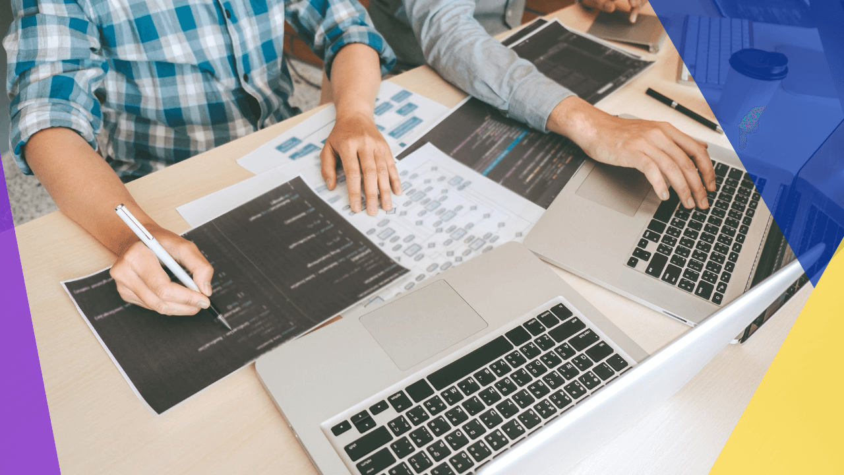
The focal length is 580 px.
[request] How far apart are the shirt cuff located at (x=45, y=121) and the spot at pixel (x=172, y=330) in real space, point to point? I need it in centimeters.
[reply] 33.3 centimeters.
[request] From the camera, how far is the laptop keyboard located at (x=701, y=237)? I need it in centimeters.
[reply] 62.6 centimeters.
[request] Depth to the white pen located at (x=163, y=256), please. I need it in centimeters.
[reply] 53.6 centimeters.
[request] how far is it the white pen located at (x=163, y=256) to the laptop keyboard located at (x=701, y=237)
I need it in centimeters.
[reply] 54.7 centimeters.
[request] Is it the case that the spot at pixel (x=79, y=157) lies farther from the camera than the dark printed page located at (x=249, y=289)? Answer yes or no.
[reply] Yes.
